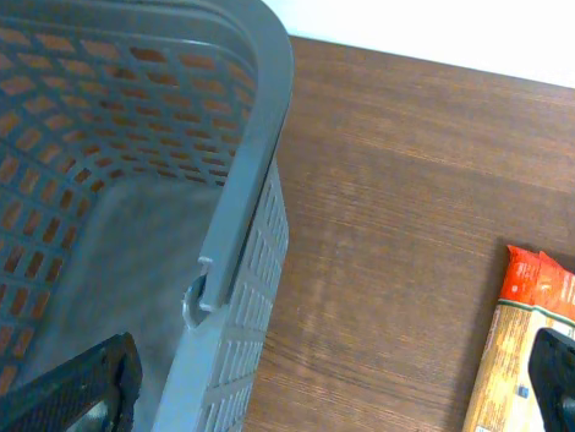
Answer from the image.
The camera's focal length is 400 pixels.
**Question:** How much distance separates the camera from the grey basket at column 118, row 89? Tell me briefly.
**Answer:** Close to 31.6 cm.

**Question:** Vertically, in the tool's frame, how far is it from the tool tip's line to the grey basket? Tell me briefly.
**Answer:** Approximately 2.2 cm up.

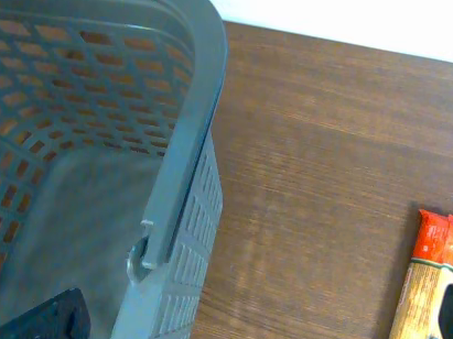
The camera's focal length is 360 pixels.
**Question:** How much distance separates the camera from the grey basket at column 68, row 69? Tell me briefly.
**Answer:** Close to 31.6 cm.

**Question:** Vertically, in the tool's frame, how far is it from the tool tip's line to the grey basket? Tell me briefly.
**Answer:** Approximately 2.2 cm up.

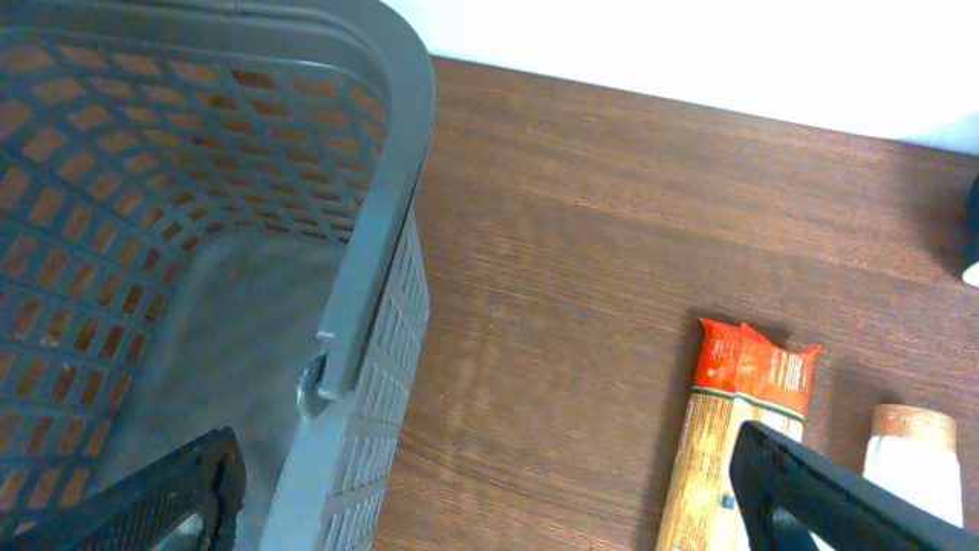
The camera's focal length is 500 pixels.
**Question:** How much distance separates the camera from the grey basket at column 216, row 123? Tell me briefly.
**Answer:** Close to 31.1 cm.

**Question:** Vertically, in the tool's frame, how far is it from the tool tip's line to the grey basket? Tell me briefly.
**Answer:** Approximately 2.2 cm up.

